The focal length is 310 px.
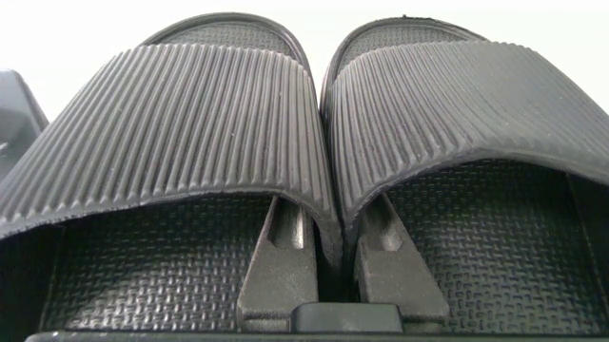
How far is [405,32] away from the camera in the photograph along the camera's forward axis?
0.15 m

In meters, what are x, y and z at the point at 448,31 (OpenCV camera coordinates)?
(0.067, -0.064, 0.144)

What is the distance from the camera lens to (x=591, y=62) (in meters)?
0.30

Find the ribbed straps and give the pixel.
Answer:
[190, 123]

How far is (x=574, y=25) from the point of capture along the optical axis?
31.4 centimetres

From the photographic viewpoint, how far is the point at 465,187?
0.327ft

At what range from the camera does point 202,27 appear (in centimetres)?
13.5

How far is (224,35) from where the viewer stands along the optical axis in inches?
5.21

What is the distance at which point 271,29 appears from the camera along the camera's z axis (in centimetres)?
13.8

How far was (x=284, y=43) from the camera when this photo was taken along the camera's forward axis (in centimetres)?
13.4
